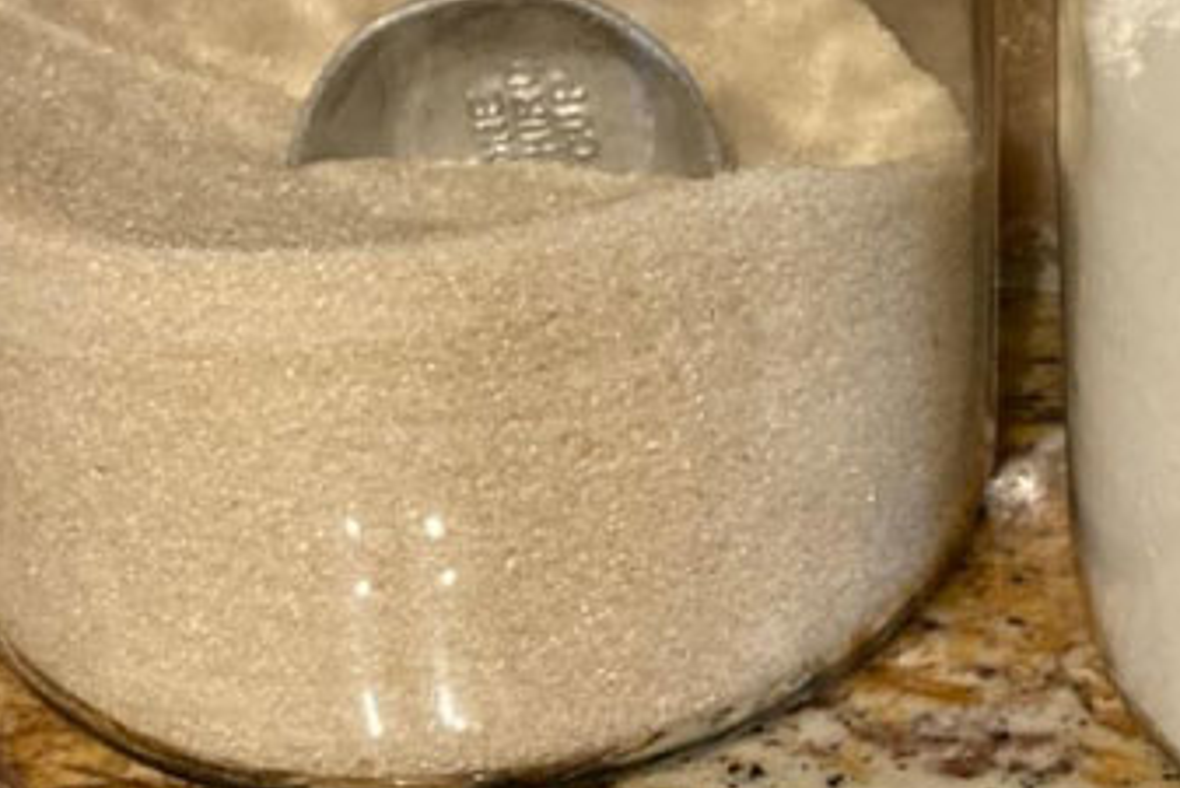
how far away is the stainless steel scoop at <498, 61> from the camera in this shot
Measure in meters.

about 0.610 m

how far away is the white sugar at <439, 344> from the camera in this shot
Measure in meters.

about 0.579 m

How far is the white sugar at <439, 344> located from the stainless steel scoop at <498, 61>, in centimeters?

about 5.1 cm

